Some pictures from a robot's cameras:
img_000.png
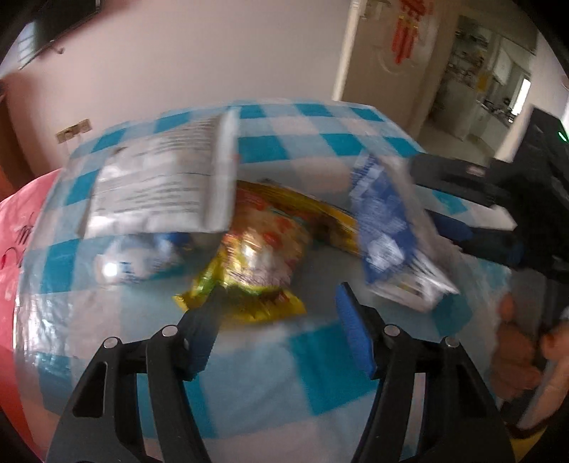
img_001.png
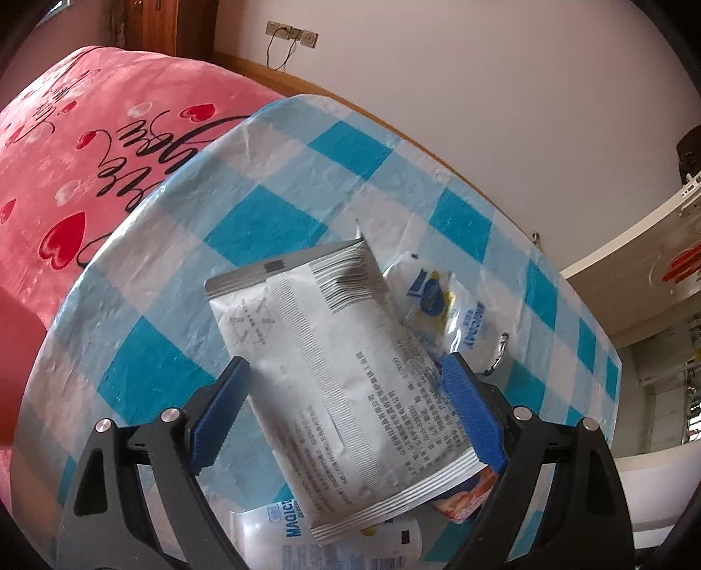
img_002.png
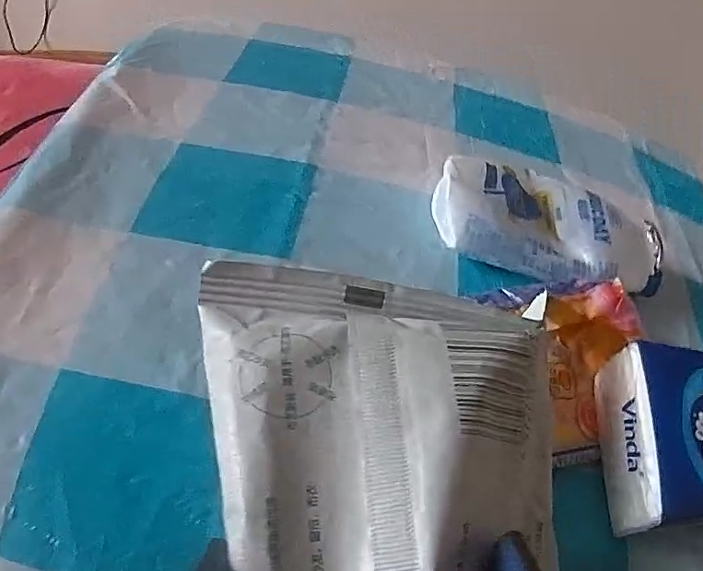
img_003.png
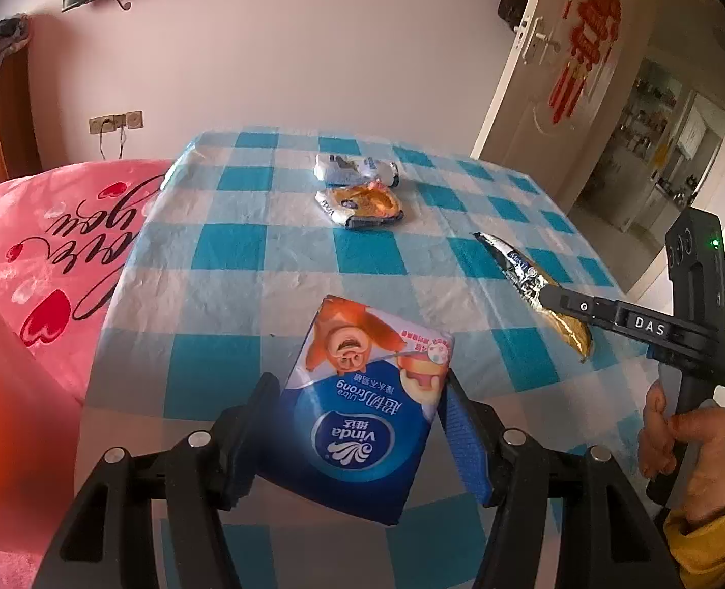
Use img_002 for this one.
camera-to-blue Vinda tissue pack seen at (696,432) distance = 0.134 meters.
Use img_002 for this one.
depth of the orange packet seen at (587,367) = 0.168 meters.
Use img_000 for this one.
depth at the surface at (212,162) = 0.120 meters.
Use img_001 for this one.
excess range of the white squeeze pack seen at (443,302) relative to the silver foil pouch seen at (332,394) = 0.051 meters.
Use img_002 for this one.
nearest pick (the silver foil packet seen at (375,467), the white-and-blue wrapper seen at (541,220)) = The silver foil packet.
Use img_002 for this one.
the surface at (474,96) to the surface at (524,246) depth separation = 0.104 meters.
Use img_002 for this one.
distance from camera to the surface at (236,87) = 0.255 meters.
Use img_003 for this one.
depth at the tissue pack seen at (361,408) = 0.095 meters.
